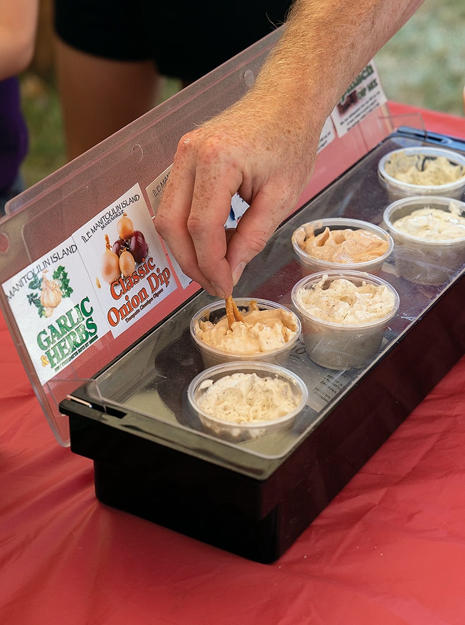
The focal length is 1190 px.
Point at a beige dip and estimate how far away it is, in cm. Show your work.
Location: (251, 331)
Edge pixels: (198, 337), (297, 326)
Size in the image = sqrt((297 - 198)^2 + (337 - 326)^2) = 100 px
Physical size: about 6.6 cm
Depth = focal length * physical size / size in the image = 1190 * 6.6 / 100 = 78.5 cm
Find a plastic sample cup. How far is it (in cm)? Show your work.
Location: (246, 399)
Edge pixels: (188, 401), (307, 397)
Size in the image = sqrt((307 - 188)^2 + (401 - 397)^2) = 119 px
Physical size: about 7.5 cm
Depth = focal length * physical size / size in the image = 1190 * 7.5 / 119 = 75.0 cm
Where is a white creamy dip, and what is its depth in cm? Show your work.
Location: (248, 397)
Edge pixels: (201, 397), (299, 400)
Size in the image = sqrt((299 - 201)^2 + (400 - 397)^2) = 98 px
Physical size: about 6.1 cm
Depth = focal length * physical size / size in the image = 1190 * 6.1 / 98 = 74.1 cm
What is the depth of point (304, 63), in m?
0.84
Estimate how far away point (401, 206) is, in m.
0.96
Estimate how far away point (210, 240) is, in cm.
75.3
